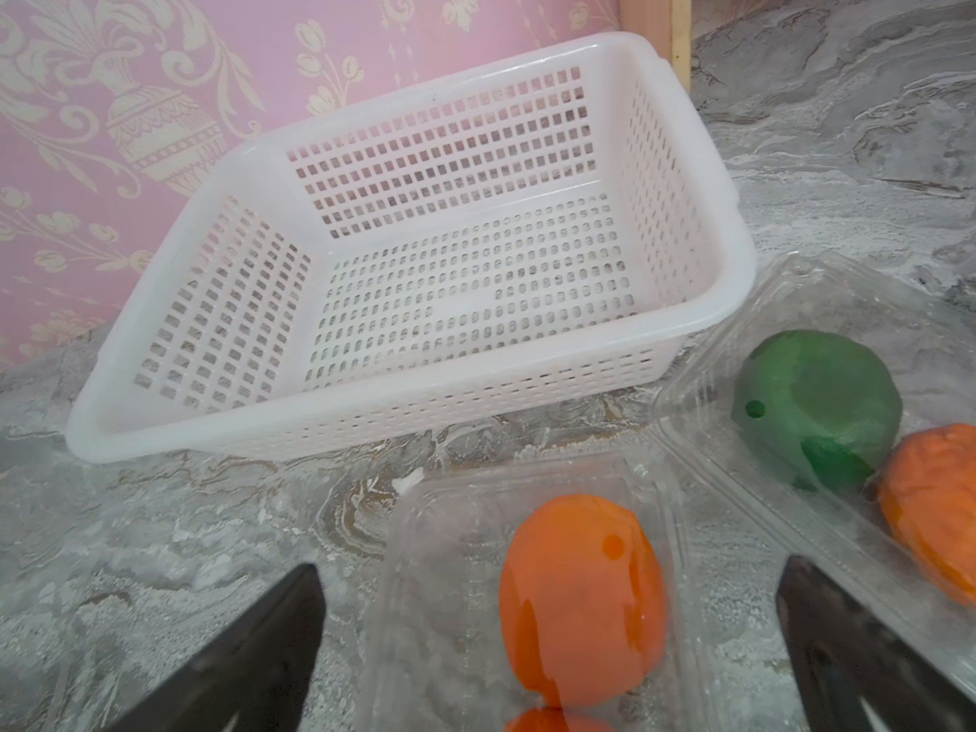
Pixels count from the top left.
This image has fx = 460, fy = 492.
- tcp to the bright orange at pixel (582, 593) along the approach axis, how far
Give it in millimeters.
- 48mm
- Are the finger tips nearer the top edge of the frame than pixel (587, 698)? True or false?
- true
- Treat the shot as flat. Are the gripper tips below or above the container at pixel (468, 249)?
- below
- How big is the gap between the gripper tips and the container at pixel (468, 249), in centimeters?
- 32.8cm
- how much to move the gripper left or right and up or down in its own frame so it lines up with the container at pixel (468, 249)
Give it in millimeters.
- left 72mm, down 42mm
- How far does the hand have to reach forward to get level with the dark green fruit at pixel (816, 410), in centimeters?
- 10.6cm
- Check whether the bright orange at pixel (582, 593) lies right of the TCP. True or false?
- true
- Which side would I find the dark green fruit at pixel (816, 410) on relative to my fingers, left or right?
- right
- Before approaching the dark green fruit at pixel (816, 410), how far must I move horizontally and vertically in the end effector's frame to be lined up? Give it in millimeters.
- right 119mm, down 40mm
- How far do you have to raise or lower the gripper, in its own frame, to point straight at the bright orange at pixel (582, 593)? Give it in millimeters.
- down 75mm
